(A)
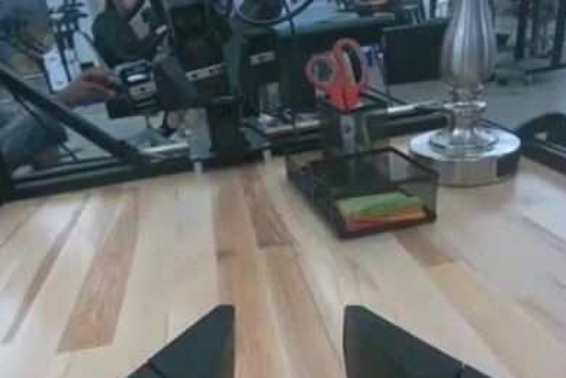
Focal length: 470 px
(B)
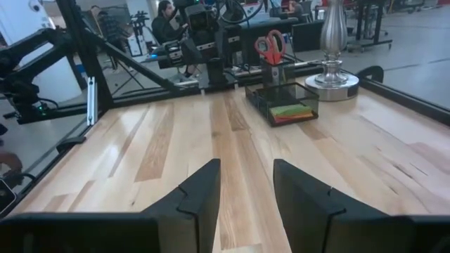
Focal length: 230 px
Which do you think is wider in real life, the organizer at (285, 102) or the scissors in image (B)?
the organizer
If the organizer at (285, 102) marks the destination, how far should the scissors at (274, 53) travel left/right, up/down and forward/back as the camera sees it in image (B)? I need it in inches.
right 0.6 in; down 4.8 in; back 1.5 in
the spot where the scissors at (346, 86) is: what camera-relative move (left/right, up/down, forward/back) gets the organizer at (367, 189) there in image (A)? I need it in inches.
left 0.4 in; up 5.0 in; forward 2.1 in
